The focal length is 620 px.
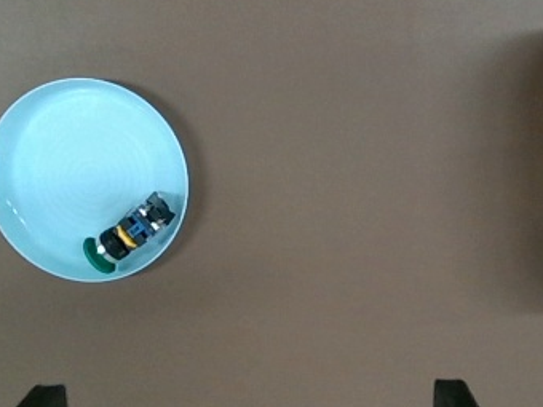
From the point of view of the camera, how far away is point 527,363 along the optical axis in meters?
0.576

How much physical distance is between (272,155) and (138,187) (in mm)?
126

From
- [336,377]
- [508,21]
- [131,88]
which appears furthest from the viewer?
[336,377]

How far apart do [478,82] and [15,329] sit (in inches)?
19.26

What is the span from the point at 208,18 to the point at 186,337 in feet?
0.971

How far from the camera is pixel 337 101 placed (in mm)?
537

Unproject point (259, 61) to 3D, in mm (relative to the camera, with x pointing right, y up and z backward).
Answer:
(-10, 125, -535)

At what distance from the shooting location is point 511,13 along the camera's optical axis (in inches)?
20.00

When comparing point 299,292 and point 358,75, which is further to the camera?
point 299,292

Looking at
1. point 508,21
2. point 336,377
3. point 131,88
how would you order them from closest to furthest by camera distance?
point 508,21 → point 131,88 → point 336,377

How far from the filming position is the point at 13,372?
24.48 inches

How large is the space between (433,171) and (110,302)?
0.323 metres

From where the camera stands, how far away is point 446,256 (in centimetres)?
55.9

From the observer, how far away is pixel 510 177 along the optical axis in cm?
53.9

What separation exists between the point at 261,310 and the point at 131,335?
12.7 centimetres

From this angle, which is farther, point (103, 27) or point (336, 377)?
point (336, 377)

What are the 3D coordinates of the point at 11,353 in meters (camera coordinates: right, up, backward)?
(-0.251, -0.144, -0.617)

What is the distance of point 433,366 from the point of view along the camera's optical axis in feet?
1.915

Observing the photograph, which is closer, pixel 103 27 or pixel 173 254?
pixel 103 27

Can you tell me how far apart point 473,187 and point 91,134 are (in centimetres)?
34.5

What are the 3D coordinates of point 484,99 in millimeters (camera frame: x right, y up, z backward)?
(185, 90, -526)

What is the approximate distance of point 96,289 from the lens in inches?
23.44

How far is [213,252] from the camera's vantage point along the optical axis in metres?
0.577
